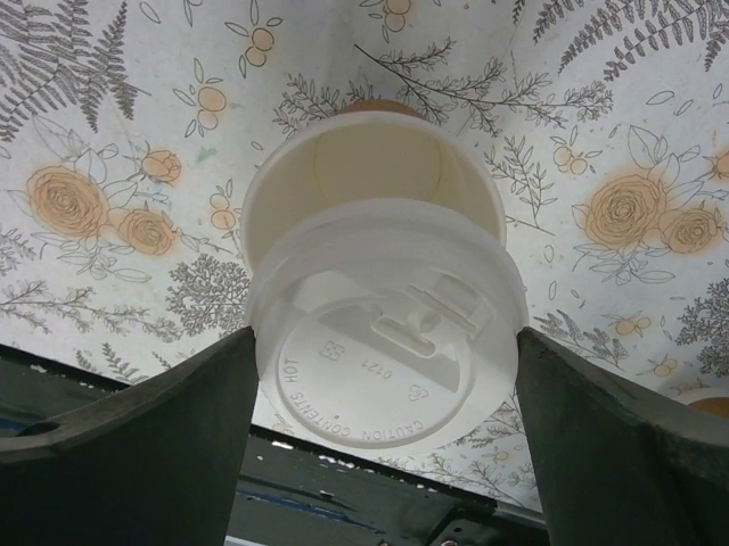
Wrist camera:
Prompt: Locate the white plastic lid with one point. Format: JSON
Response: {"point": [391, 324]}

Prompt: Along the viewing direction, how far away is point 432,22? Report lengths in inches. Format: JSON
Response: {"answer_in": 8.3}

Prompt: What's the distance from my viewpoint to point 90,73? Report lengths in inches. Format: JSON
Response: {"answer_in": 9.0}

